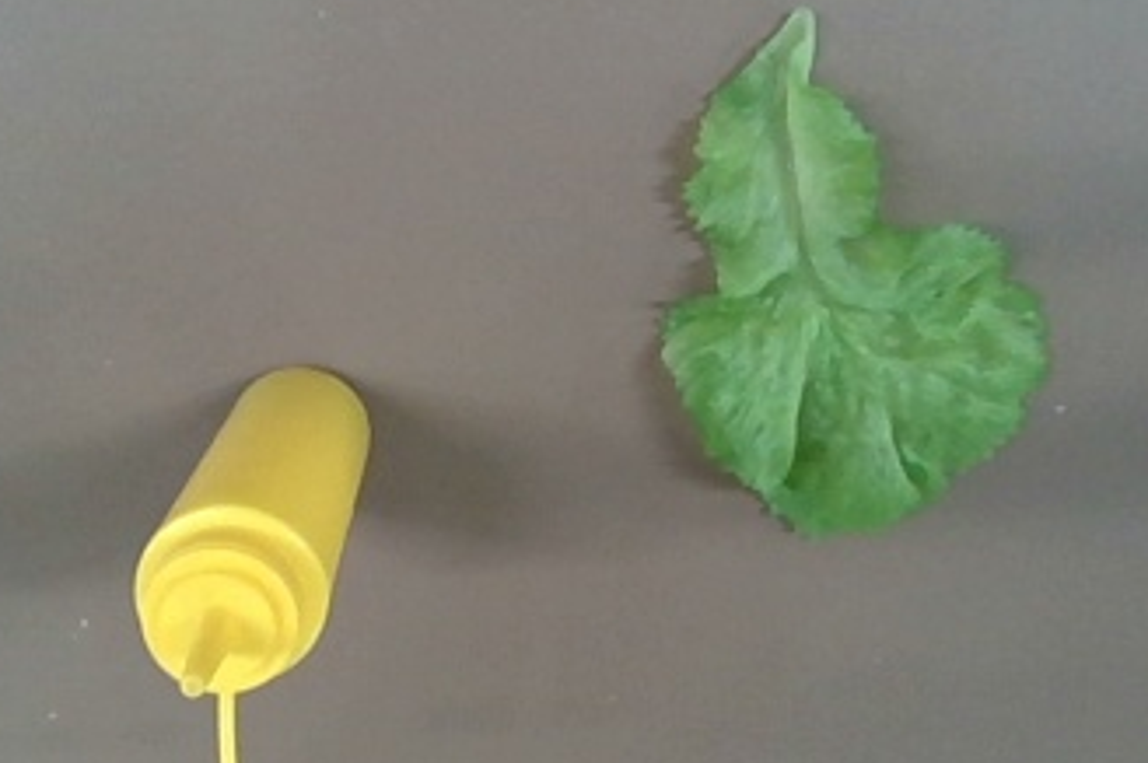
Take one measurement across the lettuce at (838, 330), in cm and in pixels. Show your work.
Real size ≈ 14.4 cm
Edges: (690, 151), (958, 474)
Apparent size = √((958 - 690)² + (474 - 151)²) = 420 px
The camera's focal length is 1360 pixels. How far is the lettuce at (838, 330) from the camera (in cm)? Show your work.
Distance = focal length × real size / apparent size = 1360 × 14.4 / 420 = 46.6 cm
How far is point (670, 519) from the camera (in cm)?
47.4
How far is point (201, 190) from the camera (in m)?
0.445
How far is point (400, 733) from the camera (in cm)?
49.8
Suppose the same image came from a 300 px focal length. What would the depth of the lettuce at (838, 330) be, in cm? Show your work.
Distance = focal length × real size / apparent size = 300 × 14.4 / 420 = 10.3 cm
